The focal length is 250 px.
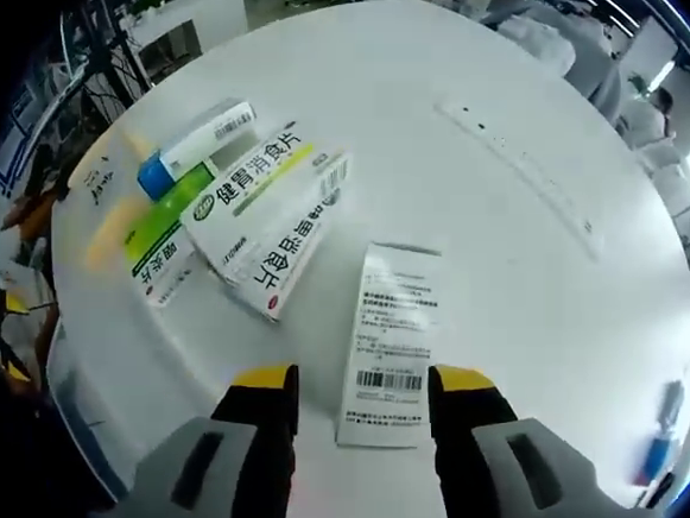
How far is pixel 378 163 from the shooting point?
0.234 m

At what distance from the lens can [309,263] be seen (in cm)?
20.2

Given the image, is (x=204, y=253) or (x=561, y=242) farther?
(x=561, y=242)

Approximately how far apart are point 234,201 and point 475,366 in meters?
0.227

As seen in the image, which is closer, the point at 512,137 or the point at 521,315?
the point at 521,315

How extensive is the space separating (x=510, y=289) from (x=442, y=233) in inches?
3.40

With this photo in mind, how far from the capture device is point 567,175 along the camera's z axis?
0.837ft

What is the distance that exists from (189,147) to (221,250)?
121 millimetres

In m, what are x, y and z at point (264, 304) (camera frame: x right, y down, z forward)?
(-0.055, 0.031, 0.163)

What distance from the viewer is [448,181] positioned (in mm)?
232

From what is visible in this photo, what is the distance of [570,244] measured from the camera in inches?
8.63

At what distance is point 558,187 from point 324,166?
12.59 inches

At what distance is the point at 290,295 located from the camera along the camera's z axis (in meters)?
0.194

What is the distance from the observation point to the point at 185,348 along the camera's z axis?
0.576 ft

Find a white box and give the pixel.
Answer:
[390,341]

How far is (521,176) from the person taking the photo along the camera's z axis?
0.243 metres

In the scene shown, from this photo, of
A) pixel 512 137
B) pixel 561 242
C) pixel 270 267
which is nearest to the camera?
pixel 270 267

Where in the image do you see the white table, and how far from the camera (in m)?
[525,109], 0.296 m

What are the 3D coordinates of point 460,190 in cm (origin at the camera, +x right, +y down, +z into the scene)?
(11.5, -6.9, 22.9)
